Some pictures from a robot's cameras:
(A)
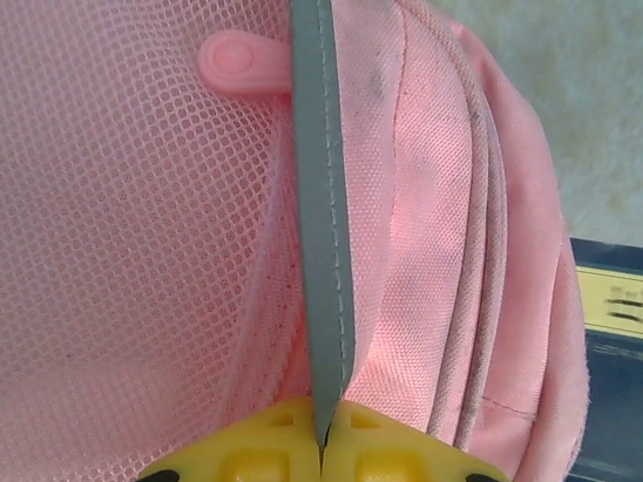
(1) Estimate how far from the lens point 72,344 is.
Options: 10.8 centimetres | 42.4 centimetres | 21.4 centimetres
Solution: 10.8 centimetres
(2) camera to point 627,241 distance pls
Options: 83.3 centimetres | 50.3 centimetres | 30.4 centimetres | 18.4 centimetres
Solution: 50.3 centimetres
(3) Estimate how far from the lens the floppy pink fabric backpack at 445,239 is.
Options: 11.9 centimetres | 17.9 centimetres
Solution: 11.9 centimetres
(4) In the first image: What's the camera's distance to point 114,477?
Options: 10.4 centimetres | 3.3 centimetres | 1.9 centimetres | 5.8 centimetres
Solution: 10.4 centimetres
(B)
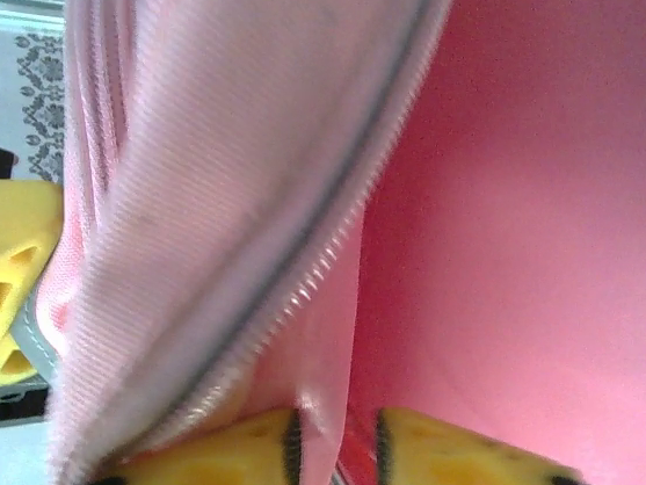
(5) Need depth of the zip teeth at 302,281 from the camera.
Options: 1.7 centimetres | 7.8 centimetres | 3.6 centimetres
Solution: 7.8 centimetres
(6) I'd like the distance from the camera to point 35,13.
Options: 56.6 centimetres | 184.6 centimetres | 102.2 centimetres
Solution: 56.6 centimetres
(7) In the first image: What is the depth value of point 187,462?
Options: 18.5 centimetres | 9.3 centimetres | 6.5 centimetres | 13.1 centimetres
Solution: 6.5 centimetres
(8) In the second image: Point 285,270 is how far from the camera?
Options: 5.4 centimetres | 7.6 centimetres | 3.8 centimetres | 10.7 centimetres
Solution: 7.6 centimetres
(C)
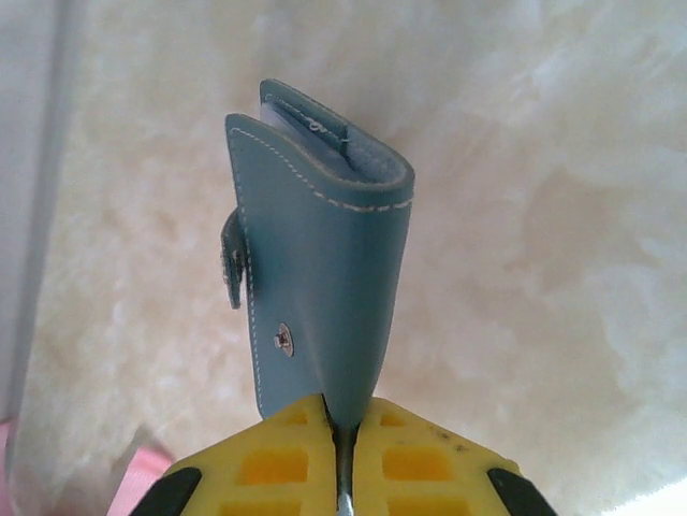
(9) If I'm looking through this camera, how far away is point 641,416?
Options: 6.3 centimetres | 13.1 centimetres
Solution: 13.1 centimetres
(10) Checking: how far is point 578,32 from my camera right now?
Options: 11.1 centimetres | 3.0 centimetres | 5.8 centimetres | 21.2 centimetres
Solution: 11.1 centimetres
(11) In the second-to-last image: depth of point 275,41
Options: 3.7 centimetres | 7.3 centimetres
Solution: 7.3 centimetres
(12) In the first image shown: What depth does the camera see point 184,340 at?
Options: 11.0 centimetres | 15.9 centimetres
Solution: 11.0 centimetres
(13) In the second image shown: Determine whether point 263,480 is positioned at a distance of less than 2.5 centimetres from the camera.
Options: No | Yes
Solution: No
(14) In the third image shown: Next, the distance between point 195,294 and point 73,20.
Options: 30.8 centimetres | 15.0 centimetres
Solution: 15.0 centimetres
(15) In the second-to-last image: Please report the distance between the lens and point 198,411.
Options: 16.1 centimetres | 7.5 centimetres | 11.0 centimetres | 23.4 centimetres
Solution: 7.5 centimetres
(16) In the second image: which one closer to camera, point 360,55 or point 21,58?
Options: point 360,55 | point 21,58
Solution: point 360,55
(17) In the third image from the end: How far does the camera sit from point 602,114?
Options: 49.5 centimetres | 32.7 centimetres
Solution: 49.5 centimetres
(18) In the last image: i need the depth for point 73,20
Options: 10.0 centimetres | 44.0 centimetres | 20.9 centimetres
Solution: 20.9 centimetres
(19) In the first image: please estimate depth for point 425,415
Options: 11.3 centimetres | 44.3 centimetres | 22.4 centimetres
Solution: 11.3 centimetres
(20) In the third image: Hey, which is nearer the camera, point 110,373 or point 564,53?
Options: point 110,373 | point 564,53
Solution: point 564,53
